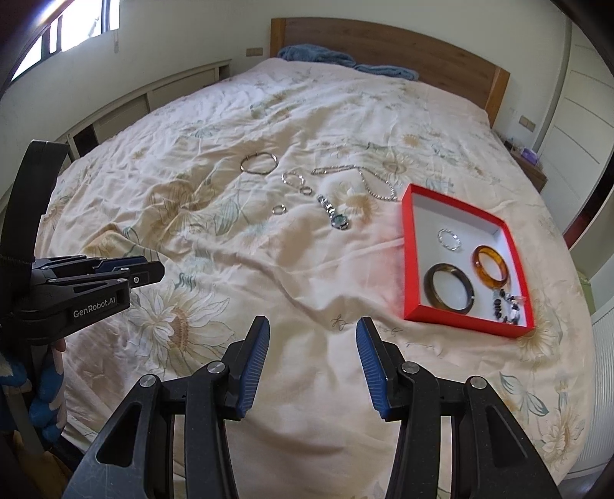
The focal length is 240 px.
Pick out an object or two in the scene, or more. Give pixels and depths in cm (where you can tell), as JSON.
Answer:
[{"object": "dark bangle", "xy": [449, 286]}, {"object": "watch", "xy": [333, 212], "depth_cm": 34.3}, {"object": "small silver ring", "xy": [449, 239]}, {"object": "red box", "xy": [413, 253], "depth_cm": 25.5}, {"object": "beaded bracelet", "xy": [509, 303]}, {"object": "chain necklace", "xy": [365, 179]}]

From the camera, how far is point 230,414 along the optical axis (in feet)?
0.207

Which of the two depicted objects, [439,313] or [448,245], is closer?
[439,313]

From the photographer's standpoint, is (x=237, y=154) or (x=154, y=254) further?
(x=237, y=154)

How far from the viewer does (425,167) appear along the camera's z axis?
0.442 meters

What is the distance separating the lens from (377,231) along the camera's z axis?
12.83 inches

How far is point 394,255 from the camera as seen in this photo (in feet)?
0.984

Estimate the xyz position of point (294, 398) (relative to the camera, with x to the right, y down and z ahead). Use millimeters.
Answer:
(-17, 123, 187)

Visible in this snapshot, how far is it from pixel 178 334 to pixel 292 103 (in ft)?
2.528

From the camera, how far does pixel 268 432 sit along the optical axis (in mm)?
153

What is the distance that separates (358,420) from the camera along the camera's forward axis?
17.0 cm

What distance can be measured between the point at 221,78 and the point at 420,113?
6.227ft

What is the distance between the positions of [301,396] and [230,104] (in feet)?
2.953

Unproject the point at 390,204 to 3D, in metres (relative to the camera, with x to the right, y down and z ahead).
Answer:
(0.127, -0.092, 0.363)

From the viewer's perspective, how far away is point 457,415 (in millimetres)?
60

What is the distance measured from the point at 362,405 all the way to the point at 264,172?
387 mm

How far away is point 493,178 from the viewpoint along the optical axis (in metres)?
0.483

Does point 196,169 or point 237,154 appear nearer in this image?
point 196,169
